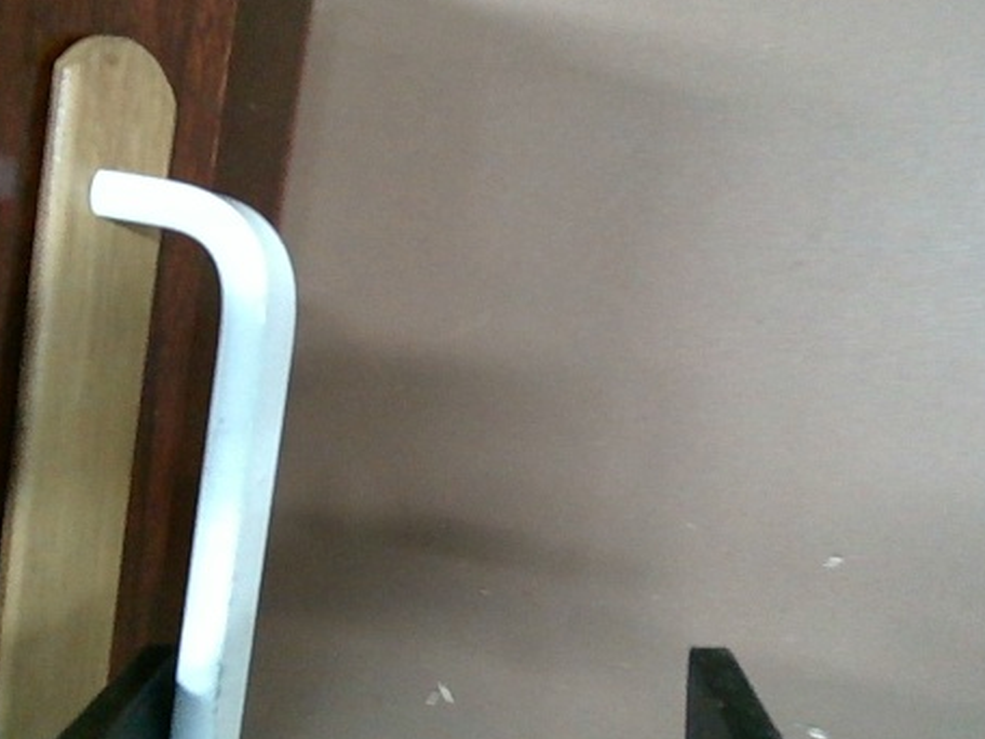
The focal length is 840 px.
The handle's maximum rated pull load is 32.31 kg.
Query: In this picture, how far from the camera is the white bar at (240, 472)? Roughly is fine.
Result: Around 131 millimetres.
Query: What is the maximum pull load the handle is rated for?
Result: The handle is rated for a maximum pull load of 32.31 kg.
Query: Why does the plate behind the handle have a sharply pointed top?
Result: The top of the plate isn't sharply pointed; it is rounded.
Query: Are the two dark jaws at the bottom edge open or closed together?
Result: They are open, with a wide gap between them.
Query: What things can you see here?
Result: A bent white handle, a tan rounded plate, dark reddish wood, a brownish surface and black gripper tips.
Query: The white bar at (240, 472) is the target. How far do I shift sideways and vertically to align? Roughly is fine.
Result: Left by 29 millimetres and up by 50 millimetres.
